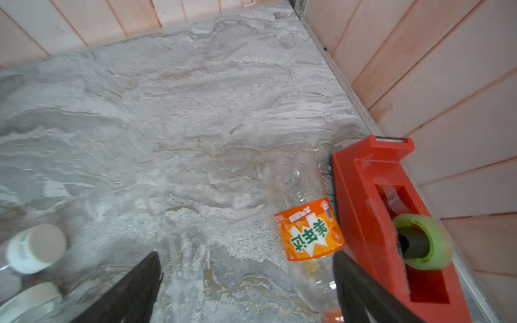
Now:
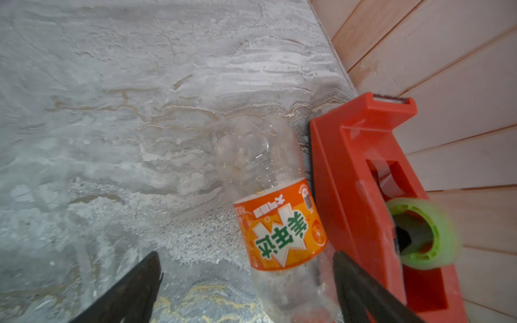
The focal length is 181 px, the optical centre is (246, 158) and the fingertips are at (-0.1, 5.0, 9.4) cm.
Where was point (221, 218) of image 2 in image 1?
[263, 227]
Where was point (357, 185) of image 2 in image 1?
[367, 202]
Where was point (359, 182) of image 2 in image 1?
[368, 200]
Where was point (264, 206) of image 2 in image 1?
[296, 214]
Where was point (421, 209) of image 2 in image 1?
[421, 222]
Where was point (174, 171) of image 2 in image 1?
[230, 191]
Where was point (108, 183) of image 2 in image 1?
[188, 198]
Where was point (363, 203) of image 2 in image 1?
[372, 216]
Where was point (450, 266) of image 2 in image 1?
[450, 269]
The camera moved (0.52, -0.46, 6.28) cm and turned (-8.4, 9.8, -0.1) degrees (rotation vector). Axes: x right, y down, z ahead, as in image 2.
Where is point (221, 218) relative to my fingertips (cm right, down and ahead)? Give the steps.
Same point in image 1: (263, 227)
Lens distortion: small
Without the rotation = (263, 227) rotated by (8.4, -9.8, 0.1) degrees = (232, 198)
Shift in y = 198 - 218 = -20 px
Pixels from centre = 198 - 158 = 40 px
Depth = (focal length · move down - pixels from centre · move ahead) / shift = (181 · (-0.46) - 40 · 6.28) / (-20) = (-83.26 - 251.2) / (-20) = -334.46 / (-20) = 16.7 cm
Right of the camera ≈ -2.3 cm
Down from the camera ≈ 5.2 cm
From the fingertips = (right, down, depth) - fingertips = (-2.3, 5.2, 16.7) - (-0.1, 5.0, 9.4) = (-2.2, 0.2, 7.3) cm
Would the fingertips close on that exact spot? no
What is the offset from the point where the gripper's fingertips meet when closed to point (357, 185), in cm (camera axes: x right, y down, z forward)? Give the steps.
Same point in image 1: (367, 202)
Lens distortion: small
Without the rotation = (367, 202) rotated by (8.4, -9.8, 0.1) degrees = (324, 172)
Shift in x = 324 - 357 = -33 px
Pixels from centre = 324 - 246 = 78 px
Depth = (focal length · move right - pixels from centre · move ahead) / shift = (181 · 0.52 - 78 · 6.28) / (-33) = (94.12 - 489.84) / (-33) = -395.72 / (-33) = 12.0 cm
Right of the camera ≈ 7.5 cm
Down from the camera ≈ 1.7 cm
From the fingertips = (right, down, depth) - fingertips = (7.5, 1.7, 12.0) - (-0.1, 5.0, 9.4) = (7.6, -3.3, 2.6) cm
Would the fingertips close on that exact spot? no
